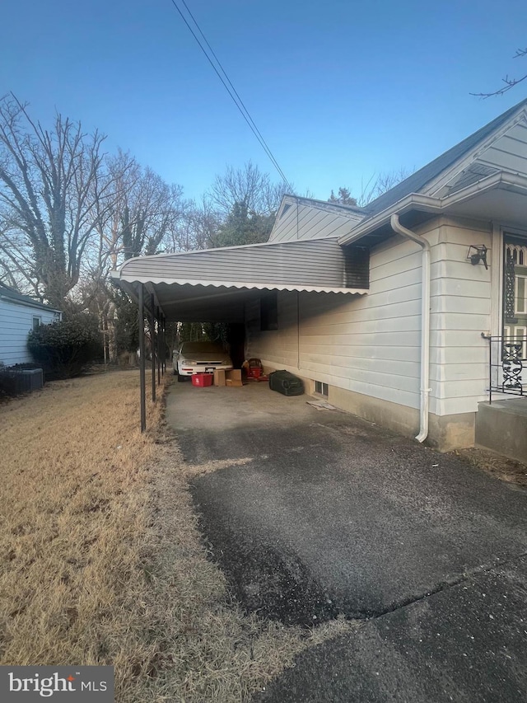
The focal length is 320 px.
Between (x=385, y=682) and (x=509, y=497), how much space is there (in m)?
2.38

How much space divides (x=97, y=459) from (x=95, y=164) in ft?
68.8

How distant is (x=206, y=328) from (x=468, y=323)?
54.9ft

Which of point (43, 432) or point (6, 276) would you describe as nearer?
point (43, 432)

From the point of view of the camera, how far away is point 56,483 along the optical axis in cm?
315

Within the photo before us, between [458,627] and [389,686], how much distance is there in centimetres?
53

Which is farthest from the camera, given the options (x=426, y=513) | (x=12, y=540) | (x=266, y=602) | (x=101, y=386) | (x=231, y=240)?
(x=231, y=240)

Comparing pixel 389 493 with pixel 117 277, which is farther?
pixel 117 277

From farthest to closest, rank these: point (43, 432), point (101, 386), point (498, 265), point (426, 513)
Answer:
point (101, 386) → point (43, 432) → point (498, 265) → point (426, 513)

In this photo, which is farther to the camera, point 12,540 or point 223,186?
point 223,186

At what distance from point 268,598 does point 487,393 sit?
3920 mm

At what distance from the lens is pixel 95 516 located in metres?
2.54

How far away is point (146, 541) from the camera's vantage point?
2.22 metres

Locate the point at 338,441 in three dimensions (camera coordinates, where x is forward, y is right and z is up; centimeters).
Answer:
(459, 108, -130)

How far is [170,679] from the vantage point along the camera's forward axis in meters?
1.33

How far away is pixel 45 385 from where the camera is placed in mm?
11070

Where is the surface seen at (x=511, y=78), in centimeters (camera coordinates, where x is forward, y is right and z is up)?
(288, 226, 248)

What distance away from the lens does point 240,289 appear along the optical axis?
20.9 feet

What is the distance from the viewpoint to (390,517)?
103 inches

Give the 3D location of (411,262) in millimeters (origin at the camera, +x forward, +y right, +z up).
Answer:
(4465, 2083, 1253)

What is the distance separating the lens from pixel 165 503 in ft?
9.27

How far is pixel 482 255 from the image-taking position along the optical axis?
13.3 feet

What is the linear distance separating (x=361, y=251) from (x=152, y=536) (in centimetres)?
506
